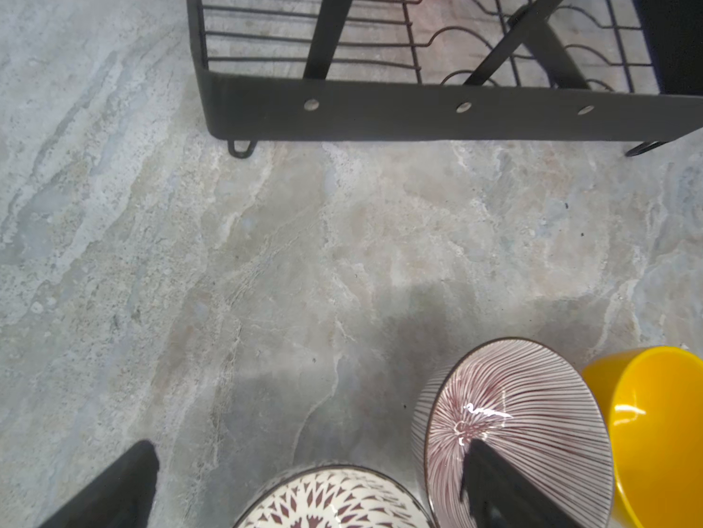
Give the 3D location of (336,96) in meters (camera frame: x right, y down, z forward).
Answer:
(-0.009, -0.083, 0.172)

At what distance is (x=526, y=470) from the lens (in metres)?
0.210

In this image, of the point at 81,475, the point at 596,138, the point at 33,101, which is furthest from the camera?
the point at 596,138

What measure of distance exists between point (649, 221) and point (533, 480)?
0.861 feet

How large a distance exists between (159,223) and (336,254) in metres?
0.116

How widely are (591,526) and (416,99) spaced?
0.237 metres

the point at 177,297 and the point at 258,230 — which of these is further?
the point at 258,230

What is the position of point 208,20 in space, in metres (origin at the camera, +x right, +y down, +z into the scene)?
(-0.103, -0.162, 0.219)

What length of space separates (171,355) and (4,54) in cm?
20.2

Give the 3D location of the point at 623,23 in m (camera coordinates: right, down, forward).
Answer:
(0.259, -0.217, 0.353)

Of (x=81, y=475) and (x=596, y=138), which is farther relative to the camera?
(x=596, y=138)

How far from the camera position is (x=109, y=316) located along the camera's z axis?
0.547 ft

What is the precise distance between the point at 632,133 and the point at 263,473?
36.5cm

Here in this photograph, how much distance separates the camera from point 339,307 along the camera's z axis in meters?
0.216

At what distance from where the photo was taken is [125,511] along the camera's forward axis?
0.226 feet

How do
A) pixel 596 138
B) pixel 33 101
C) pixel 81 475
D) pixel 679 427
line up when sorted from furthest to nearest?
pixel 596 138, pixel 679 427, pixel 33 101, pixel 81 475

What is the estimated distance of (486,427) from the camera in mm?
219

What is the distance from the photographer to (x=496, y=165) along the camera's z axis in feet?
0.940

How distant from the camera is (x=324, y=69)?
0.523ft

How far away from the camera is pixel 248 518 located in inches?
5.76

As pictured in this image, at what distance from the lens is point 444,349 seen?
237mm

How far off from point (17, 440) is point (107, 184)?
13.9 cm

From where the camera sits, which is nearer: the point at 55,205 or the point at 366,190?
the point at 55,205
